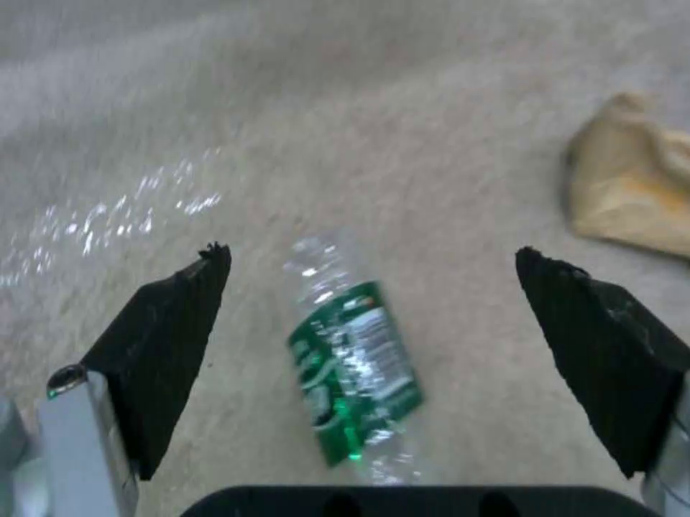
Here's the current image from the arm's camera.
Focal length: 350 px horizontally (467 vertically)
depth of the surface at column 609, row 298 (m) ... 0.09
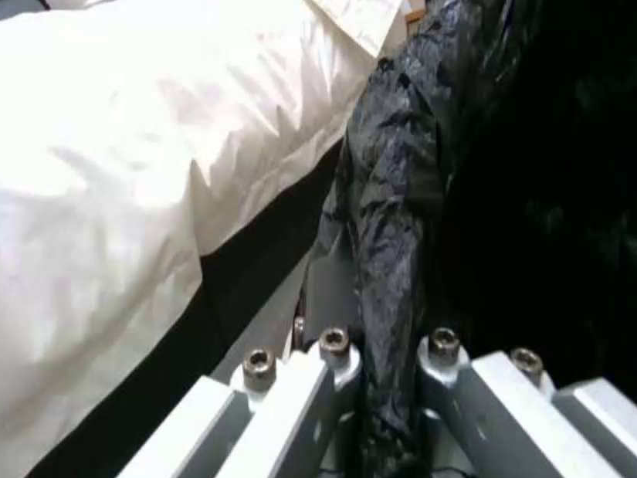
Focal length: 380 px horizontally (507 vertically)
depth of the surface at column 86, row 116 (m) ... 0.35
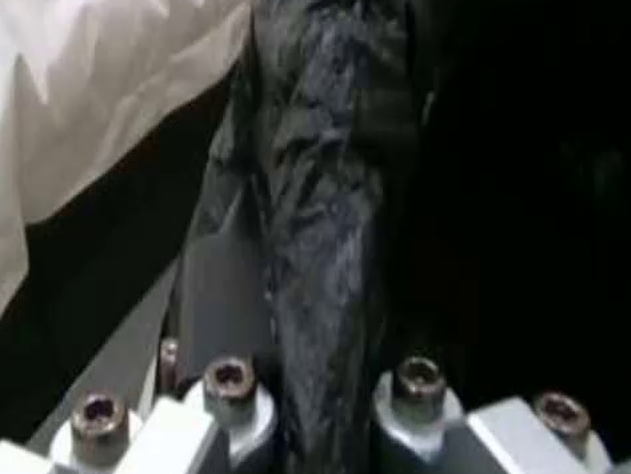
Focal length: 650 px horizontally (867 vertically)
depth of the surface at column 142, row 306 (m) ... 0.58
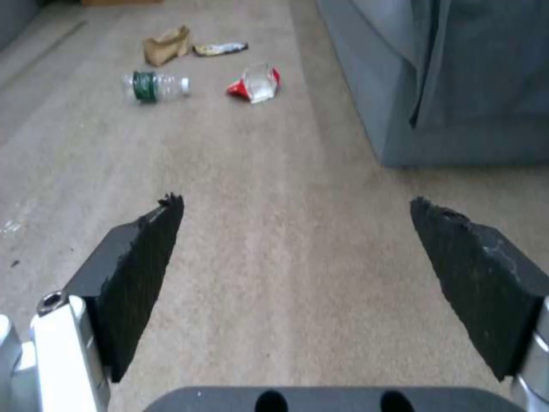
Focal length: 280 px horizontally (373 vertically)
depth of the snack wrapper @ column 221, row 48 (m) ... 1.02
